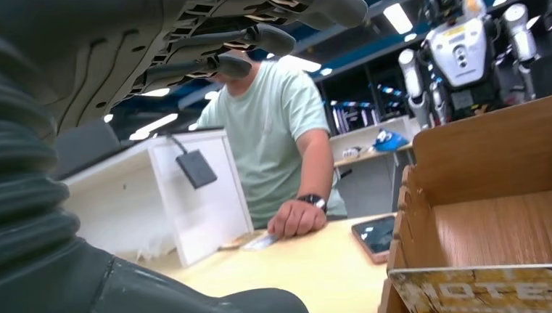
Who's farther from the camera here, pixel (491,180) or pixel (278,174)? pixel (278,174)
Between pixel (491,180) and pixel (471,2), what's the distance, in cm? 209.6 cm
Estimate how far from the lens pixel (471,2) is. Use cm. 181.0 cm
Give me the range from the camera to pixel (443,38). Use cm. 186.4 cm
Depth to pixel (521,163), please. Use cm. 20.5 cm
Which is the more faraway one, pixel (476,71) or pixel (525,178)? pixel (476,71)
